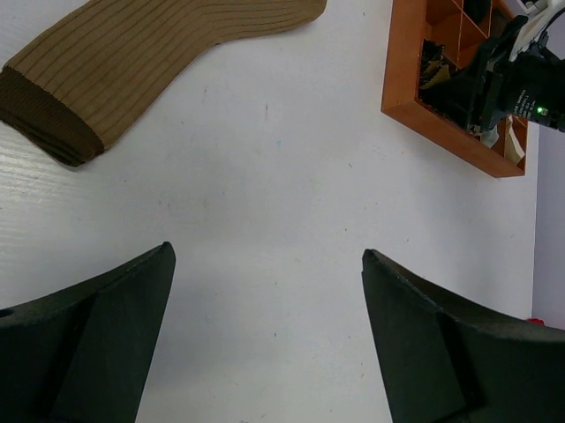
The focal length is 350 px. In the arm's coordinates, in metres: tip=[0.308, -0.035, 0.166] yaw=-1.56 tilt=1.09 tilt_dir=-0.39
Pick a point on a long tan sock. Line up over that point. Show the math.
Long tan sock: at (83, 81)
Spot straight below the gripper: (157, 246)
Gap right in the image ≈ -0.060 m
Gap up in the image ≈ 0.115 m
Image right, in the arm's axes = (cos(yaw), sin(yaw)) = (cos(-1.56), sin(-1.56)) = (0.011, -1.000)
Image up, in the arm's axes = (-sin(yaw), cos(yaw)) = (1.000, 0.011)
Move = gap right × image right + gap up × image up = -0.060 × (0.011, -1.000) + 0.115 × (1.000, 0.011) = (0.114, 0.061) m
Target = tip + move = (0.308, -0.035) + (0.114, 0.061) = (0.422, 0.026) m
Length of the move = √(0.114² + 0.061²) = 0.129 m
Lined up before moving (within 0.02 m)? 0.129 ≥ 0.02, so no
